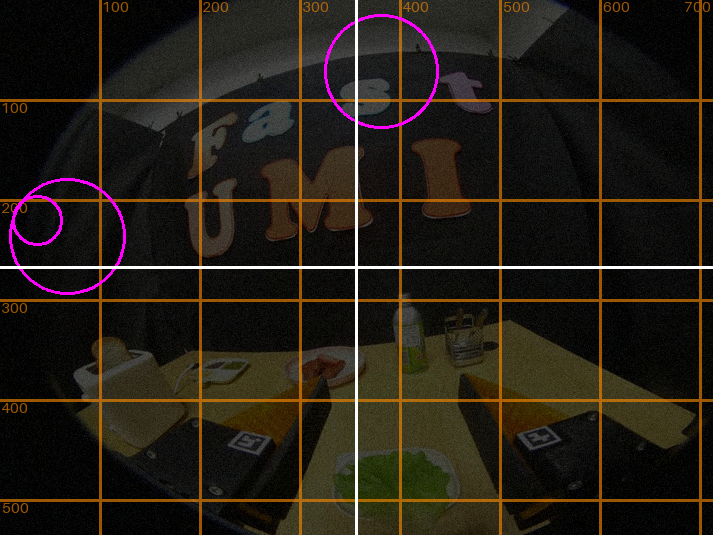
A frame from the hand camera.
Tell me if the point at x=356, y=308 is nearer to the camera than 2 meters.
Yes.
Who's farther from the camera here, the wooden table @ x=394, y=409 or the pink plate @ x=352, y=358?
The pink plate.
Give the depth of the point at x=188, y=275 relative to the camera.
0.952 meters.
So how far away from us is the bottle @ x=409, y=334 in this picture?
0.484 meters.
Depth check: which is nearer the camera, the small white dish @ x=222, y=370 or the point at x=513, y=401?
The point at x=513, y=401.
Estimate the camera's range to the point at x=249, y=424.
0.084 meters.
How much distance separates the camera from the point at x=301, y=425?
0.089 meters.
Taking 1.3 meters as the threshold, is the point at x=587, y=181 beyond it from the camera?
No.
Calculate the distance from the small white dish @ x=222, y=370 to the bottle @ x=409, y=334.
0.499 meters.
